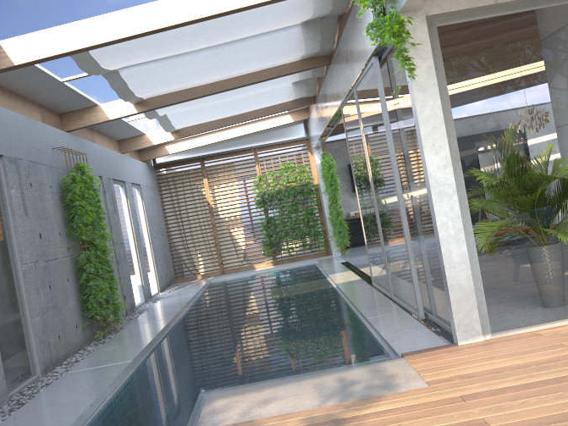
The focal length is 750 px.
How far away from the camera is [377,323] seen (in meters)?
7.88

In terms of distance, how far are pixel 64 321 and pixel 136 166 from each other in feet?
25.5

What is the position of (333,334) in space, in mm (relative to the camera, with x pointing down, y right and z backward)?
(1308, 536, -8041)

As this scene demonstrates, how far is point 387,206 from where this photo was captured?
8497 mm

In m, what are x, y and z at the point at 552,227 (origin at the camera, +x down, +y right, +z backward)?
(0.12, 2.19, -6.08)

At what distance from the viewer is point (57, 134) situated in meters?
10.7

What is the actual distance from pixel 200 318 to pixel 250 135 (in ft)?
28.6

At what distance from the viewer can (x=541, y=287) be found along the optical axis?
6.08 meters

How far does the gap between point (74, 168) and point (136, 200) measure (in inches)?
220

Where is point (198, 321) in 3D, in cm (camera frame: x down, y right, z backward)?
(163, -128, -1130)

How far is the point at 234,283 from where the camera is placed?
16.9 m

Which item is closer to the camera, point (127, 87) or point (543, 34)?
point (543, 34)

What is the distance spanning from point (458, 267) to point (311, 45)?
5.29 meters

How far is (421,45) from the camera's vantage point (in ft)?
19.5

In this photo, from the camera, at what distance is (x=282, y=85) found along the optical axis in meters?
14.1

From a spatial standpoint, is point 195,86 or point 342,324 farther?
point 195,86

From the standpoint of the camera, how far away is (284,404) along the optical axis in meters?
5.21

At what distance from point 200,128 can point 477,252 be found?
409 inches

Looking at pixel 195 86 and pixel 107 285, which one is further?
pixel 195 86

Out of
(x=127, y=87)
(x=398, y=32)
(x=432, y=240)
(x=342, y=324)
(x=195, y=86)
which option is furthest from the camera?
(x=195, y=86)

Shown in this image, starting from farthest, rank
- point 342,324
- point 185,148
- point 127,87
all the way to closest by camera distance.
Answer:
point 185,148 → point 127,87 → point 342,324

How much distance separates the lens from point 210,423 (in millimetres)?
5054

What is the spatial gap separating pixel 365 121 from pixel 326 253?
35.4 feet
